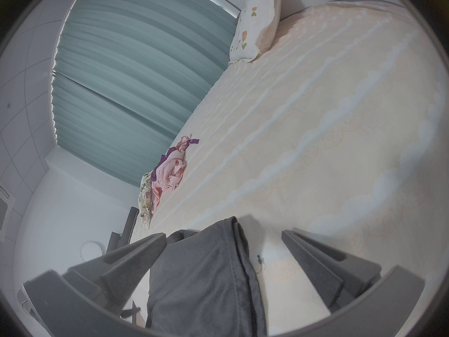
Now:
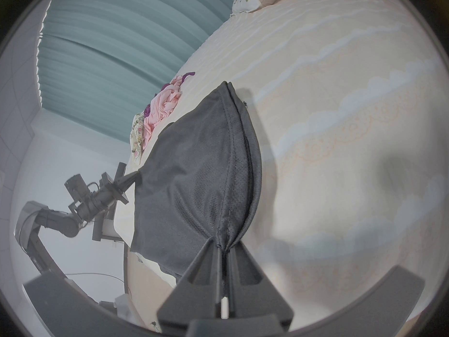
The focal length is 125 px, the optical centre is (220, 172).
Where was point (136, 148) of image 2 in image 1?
[145, 213]
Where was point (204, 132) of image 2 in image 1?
[211, 284]
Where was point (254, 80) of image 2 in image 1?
[272, 216]
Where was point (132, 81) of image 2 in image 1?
[143, 131]
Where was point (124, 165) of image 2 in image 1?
[136, 209]
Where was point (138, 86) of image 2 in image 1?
[148, 135]
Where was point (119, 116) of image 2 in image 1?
[131, 163]
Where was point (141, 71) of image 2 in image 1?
[150, 122]
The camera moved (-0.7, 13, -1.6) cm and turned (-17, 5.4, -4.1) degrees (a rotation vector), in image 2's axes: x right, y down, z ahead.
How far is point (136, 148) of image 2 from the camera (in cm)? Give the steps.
In image 1: (145, 213)
Lens distortion: too large to triangulate
Depth by eye: about 55.7 cm
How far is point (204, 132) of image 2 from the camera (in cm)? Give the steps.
In image 1: (211, 284)
Lens distortion: too large to triangulate
Depth by eye: about 14.9 cm
